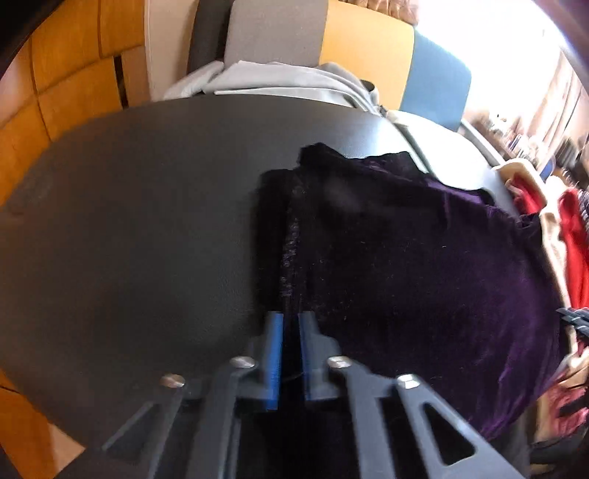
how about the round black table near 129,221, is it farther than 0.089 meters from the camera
Yes.
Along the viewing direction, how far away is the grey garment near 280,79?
0.546 meters.
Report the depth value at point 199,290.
0.146 meters.
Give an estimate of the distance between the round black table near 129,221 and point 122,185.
0.067 meters.
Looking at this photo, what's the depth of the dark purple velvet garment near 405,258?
0.163 meters.
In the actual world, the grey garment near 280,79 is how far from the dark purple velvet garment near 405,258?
0.671 meters.
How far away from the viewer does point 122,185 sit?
0.195 meters.
